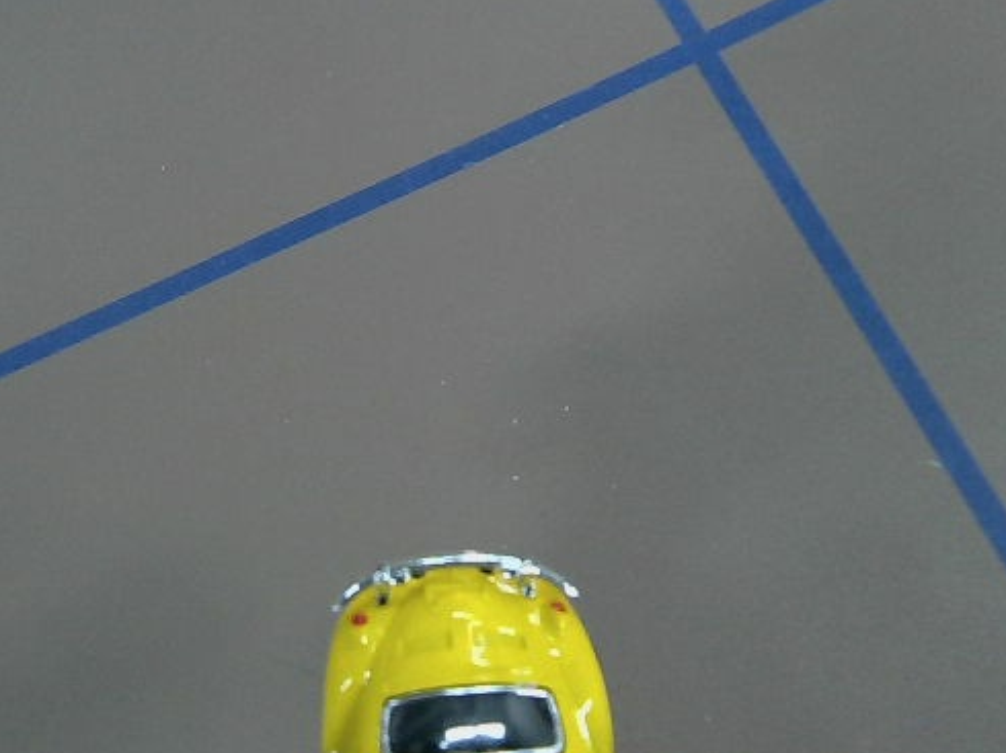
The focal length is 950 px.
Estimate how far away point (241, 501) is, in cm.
34.9
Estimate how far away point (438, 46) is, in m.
0.39
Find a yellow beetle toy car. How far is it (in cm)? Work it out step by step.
Pixel: (448, 678)
Edge pixels: (325, 684), (604, 684)
Size in pixels = 604 - 325 = 279 px
True size ≈ 4.5 cm
Distance = focal length · true size / size in pixels = 950 · 4.5 / 279 = 15.3 cm
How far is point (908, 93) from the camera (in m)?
0.36
